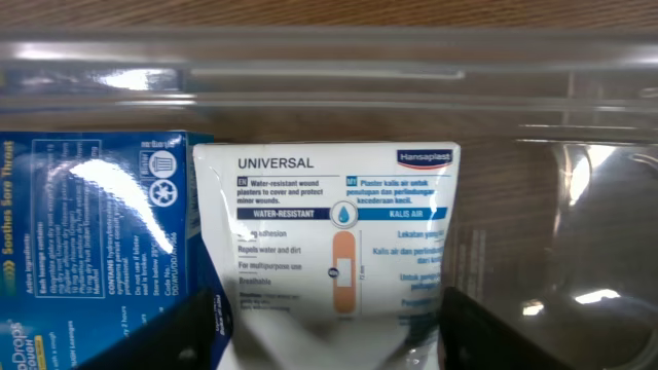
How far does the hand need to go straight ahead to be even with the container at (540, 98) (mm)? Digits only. 69
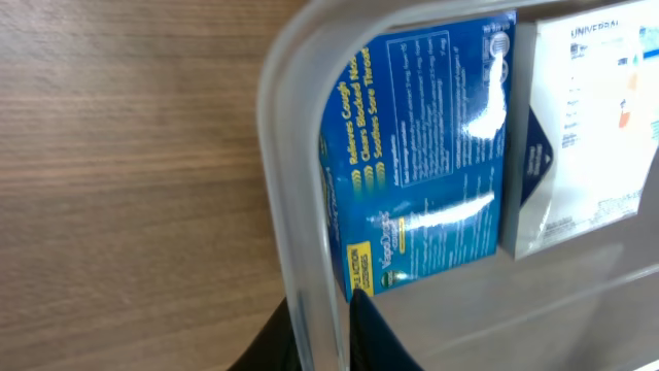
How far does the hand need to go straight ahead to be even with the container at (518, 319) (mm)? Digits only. 107
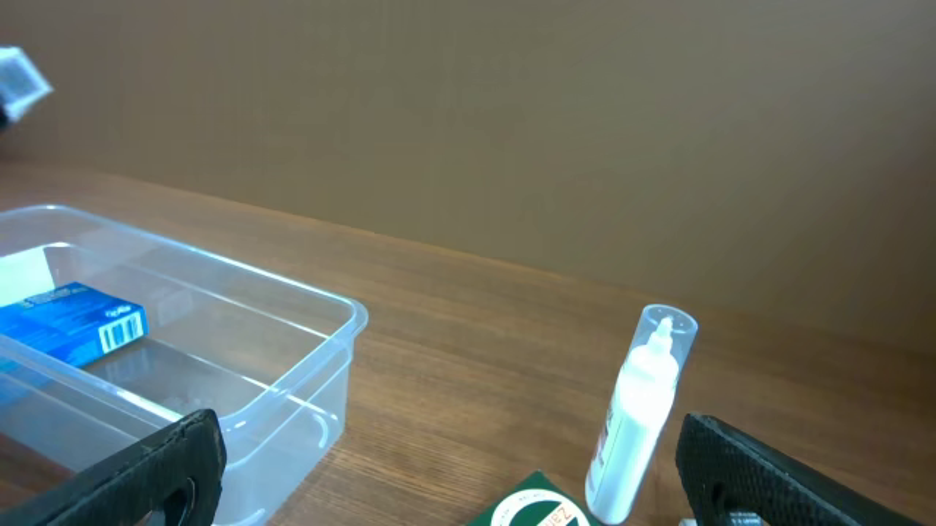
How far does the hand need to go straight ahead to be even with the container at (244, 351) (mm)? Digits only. 236
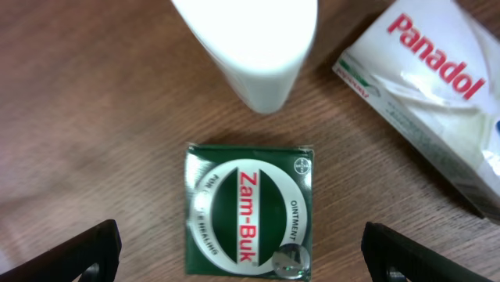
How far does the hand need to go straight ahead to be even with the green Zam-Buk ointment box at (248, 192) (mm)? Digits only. 25
